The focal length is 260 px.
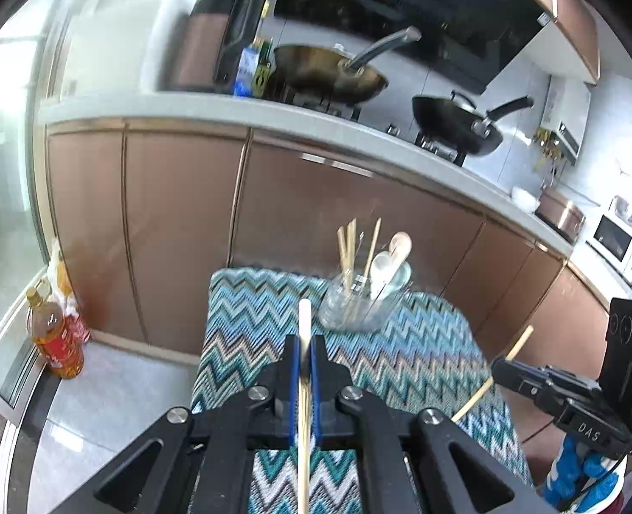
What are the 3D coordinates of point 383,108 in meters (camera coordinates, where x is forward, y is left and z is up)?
(0.904, -0.274, 0.601)

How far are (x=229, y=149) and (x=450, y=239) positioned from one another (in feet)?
1.71

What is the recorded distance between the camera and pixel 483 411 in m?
0.37

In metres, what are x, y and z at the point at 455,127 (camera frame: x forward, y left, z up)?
(0.596, -0.396, 0.371)

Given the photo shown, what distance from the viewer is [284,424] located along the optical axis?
2.59 inches

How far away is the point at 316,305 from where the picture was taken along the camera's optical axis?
514 mm

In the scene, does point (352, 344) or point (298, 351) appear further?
point (352, 344)

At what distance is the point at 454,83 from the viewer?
2.724 feet

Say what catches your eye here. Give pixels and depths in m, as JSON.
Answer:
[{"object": "pale wooden chopstick", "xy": [305, 323], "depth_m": 0.119}]

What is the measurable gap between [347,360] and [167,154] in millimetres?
495

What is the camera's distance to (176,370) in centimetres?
72.3

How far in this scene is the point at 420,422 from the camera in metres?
0.06

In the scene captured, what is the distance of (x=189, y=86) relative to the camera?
0.38m

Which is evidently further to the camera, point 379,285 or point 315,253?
point 315,253

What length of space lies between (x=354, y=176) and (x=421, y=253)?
0.25 meters

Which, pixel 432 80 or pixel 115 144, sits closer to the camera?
pixel 115 144

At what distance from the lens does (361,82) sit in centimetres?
53.4

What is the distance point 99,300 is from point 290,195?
0.64m
